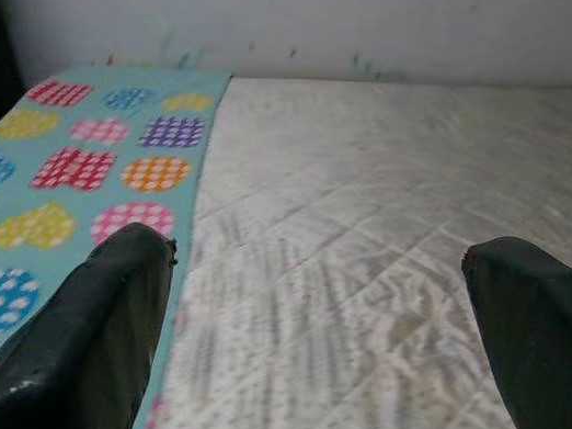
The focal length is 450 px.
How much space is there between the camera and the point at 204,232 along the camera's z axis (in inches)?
28.23

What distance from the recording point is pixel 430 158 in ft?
3.11

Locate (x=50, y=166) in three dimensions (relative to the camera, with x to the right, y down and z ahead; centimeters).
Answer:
(-44.8, -9.1, 85.4)

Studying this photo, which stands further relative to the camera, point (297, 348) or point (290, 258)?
point (290, 258)

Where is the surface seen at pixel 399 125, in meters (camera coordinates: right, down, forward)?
(0.269, -0.210, 1.080)

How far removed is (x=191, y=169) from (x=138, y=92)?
1.324 feet

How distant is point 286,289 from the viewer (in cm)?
61.8

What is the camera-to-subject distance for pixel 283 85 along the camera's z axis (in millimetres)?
1269

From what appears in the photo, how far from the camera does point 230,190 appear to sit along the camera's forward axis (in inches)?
32.31

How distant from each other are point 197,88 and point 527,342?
3.945 ft

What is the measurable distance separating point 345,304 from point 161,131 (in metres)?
0.61

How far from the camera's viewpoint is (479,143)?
1.02 meters

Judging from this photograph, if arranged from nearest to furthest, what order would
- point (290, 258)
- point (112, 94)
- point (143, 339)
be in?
point (143, 339) < point (290, 258) < point (112, 94)

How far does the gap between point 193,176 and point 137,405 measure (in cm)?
79.1

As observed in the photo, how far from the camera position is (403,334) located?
22.04 inches

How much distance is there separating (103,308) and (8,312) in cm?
60.9

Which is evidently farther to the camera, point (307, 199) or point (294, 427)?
point (307, 199)

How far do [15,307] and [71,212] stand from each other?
212mm

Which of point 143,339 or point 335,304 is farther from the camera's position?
point 335,304

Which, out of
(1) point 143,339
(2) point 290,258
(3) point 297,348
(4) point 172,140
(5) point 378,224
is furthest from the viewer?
(4) point 172,140

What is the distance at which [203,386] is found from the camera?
490 millimetres

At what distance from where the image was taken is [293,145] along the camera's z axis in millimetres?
972

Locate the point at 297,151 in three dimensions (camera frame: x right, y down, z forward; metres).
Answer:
(0.023, -0.130, 0.949)
